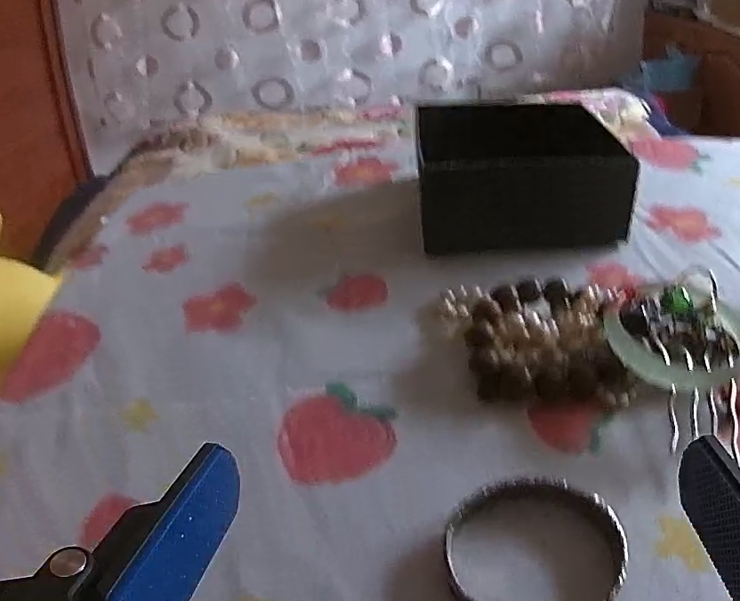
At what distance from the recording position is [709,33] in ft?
5.055

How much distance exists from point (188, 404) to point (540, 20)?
7.101 ft

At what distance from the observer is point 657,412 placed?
0.204 m

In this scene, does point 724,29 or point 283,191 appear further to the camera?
point 724,29

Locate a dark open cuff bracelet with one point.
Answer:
[537,554]

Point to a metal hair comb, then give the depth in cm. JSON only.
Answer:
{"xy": [696, 402], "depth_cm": 20.2}

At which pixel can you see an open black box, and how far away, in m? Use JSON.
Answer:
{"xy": [526, 176], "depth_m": 0.285}

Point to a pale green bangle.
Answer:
[679, 340]

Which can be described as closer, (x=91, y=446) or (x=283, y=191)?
(x=91, y=446)

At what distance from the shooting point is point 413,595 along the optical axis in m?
0.159

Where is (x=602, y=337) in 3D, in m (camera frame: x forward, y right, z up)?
(0.227, 0.102, -0.017)

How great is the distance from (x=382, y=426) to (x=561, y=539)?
0.085m

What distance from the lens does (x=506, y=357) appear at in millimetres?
229

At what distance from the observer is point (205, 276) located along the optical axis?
32.9cm

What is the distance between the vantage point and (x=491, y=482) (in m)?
0.192

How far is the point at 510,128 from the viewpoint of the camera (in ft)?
1.269

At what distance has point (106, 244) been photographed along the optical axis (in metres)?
0.383

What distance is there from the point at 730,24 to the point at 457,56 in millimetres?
1072

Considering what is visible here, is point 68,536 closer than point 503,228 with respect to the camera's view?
Yes

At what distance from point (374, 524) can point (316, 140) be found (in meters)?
1.192

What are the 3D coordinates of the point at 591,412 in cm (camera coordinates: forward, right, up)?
(21.2, 9.1, -4.7)
